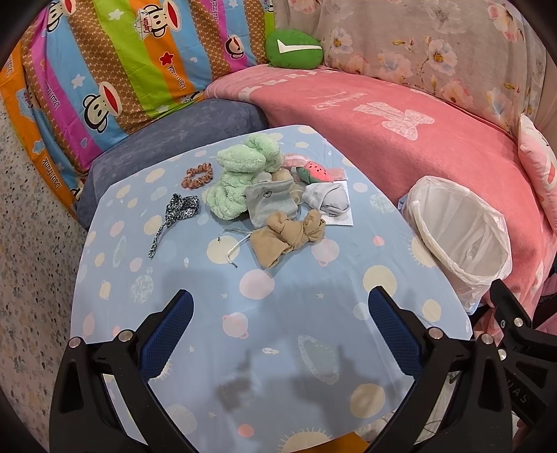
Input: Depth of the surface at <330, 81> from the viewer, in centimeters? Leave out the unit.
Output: 79
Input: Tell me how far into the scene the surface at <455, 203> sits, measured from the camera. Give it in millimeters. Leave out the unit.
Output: 373
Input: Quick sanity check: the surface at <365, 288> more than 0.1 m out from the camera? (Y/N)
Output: Y
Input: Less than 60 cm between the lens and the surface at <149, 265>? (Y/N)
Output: Y
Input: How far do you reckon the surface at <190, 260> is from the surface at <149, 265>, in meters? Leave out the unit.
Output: 0.08
